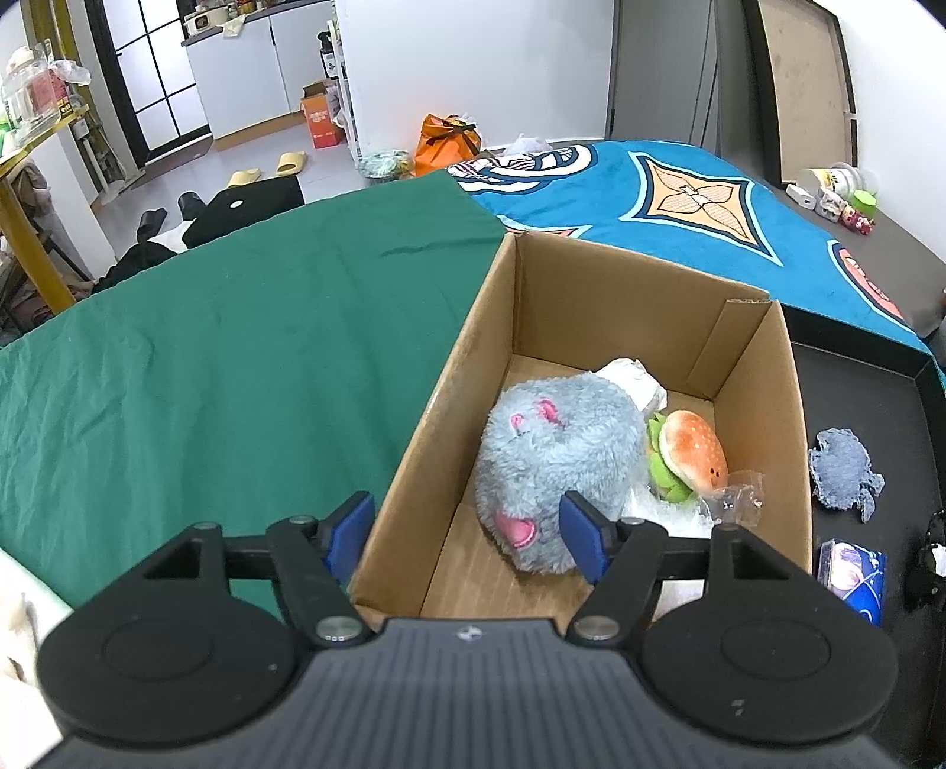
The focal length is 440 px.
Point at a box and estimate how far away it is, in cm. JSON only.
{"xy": [317, 100], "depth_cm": 149.9}
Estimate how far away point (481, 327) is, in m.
0.193
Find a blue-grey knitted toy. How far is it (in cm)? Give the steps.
Location: (573, 433)
Edge pixels: (483, 433), (623, 505)
Size in pixels = √((623 - 483)² + (505 - 433)²) = 157 px
True size ≈ 6.5 cm
Depth = focal length · true size / size in pixels = 440 · 6.5 / 157 = 18.2 cm
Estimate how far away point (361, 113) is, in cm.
121.8
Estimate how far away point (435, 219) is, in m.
0.419
